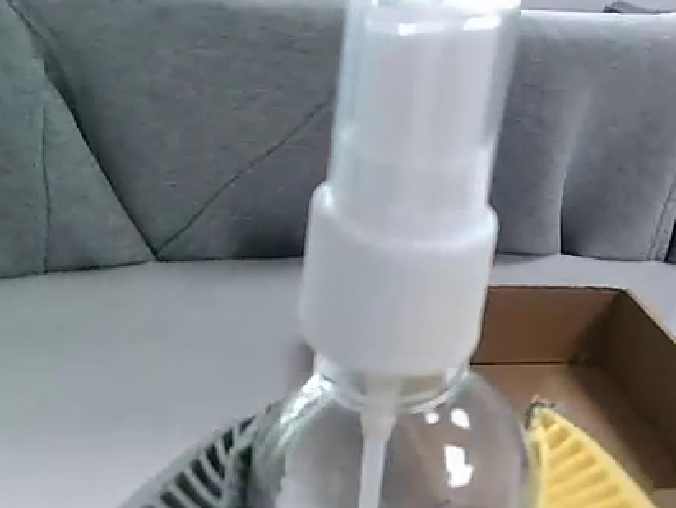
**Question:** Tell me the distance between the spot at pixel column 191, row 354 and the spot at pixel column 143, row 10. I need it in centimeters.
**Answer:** Approximately 17.9 centimeters.

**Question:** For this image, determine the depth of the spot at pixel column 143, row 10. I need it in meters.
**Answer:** Close to 0.376 meters.

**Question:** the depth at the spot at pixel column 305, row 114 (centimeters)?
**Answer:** The camera is 42.4 centimeters from the spot at pixel column 305, row 114.

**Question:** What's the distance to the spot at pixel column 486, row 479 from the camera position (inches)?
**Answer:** Depth: 3.9 inches.

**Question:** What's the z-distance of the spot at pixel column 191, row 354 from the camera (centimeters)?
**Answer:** I'd estimate 41.0 centimeters.

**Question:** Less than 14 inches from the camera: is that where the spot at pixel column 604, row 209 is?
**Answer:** No

